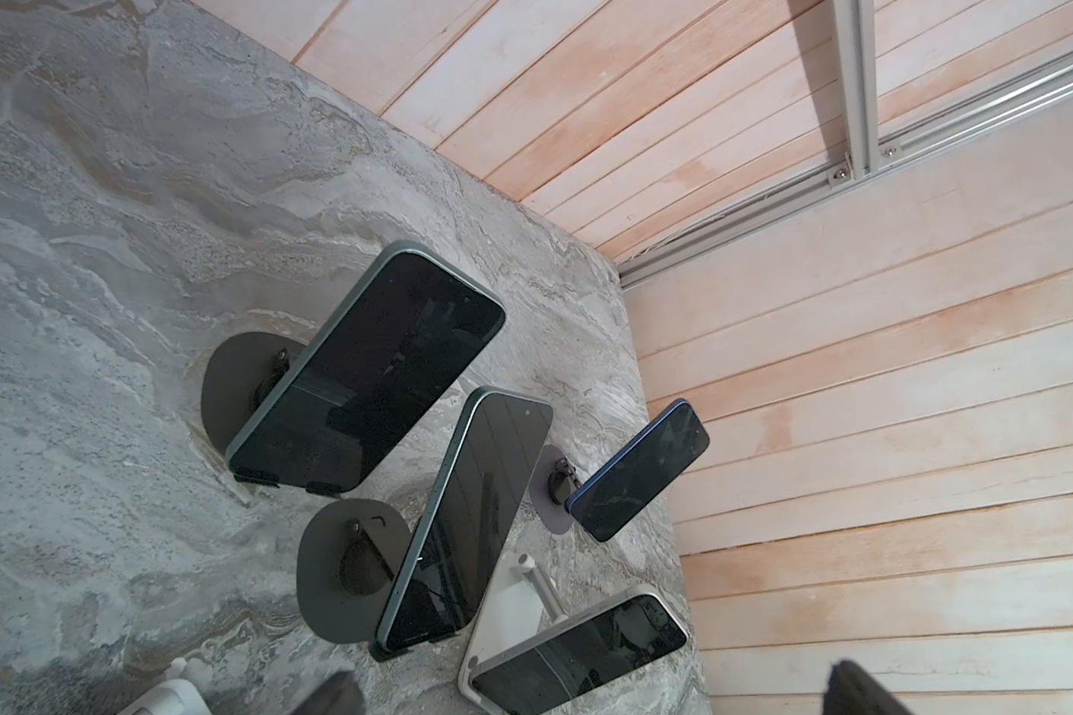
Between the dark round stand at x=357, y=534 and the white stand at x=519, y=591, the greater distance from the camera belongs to the white stand.
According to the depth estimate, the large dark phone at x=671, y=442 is 485 mm from the camera.
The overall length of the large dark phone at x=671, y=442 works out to 145 mm.
